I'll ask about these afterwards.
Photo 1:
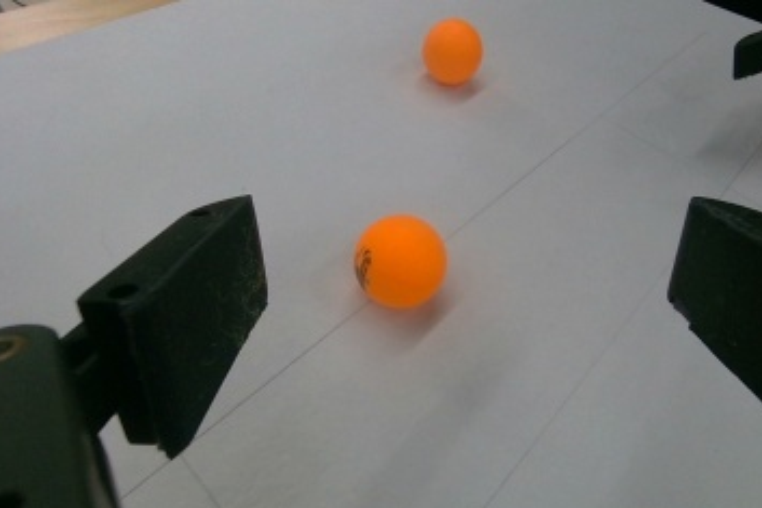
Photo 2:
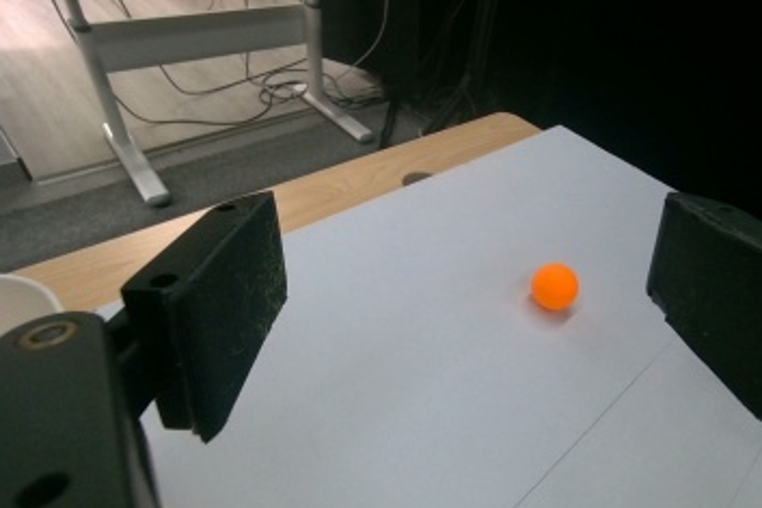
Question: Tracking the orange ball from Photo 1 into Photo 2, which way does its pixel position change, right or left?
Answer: Right

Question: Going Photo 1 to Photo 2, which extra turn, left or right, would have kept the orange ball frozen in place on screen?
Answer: Right

